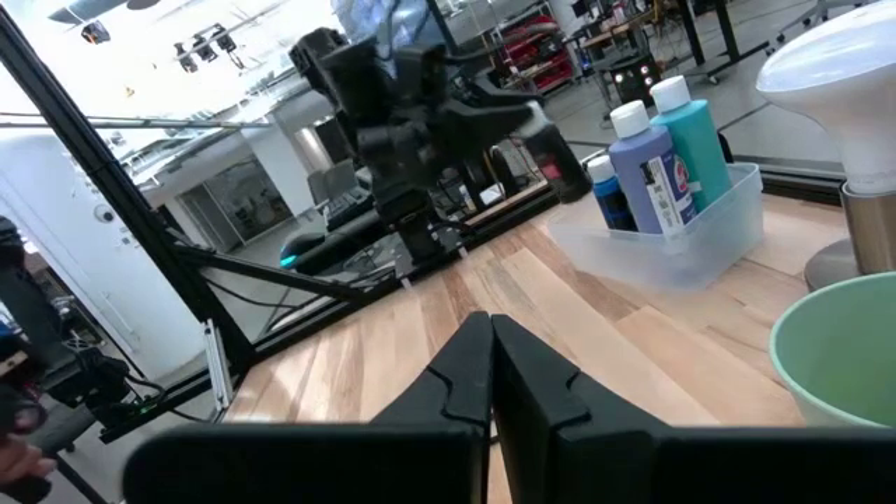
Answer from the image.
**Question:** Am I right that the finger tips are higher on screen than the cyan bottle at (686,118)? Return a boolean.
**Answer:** False.

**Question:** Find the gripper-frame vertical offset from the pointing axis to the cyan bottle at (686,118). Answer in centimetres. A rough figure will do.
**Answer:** Shift 3 centimetres up.

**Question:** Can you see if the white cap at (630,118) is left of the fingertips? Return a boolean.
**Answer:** False

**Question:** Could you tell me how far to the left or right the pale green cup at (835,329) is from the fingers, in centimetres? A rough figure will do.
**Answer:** Looks like 14 centimetres right.

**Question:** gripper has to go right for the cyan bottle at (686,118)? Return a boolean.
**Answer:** True

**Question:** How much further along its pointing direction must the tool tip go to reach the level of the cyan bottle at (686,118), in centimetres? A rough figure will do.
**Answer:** 30 centimetres or so.

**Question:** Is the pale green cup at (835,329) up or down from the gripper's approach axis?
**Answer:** You'd move down.

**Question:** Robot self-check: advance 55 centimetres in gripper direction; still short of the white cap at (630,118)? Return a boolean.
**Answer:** False

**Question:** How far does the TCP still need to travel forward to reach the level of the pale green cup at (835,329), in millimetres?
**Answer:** I'd say 62 millimetres.

